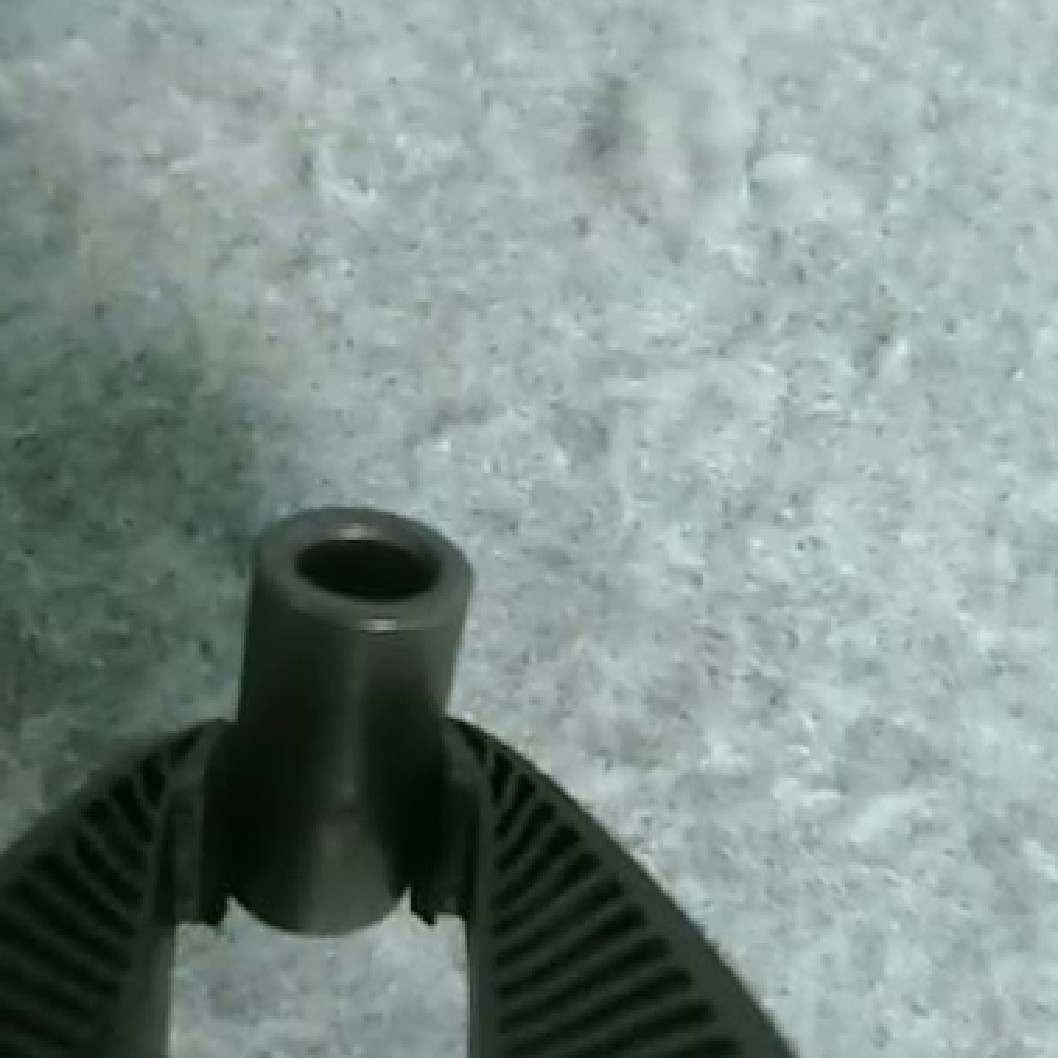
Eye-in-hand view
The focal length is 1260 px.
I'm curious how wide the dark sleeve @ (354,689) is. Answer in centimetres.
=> The dark sleeve @ (354,689) measures 1.9 centimetres across.
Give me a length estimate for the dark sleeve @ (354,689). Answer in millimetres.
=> Measured end to end, the dark sleeve @ (354,689) is approximately 40 millimetres.
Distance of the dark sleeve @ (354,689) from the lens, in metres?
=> From where the picture was taken, the dark sleeve @ (354,689) is about 0.108 metres away.
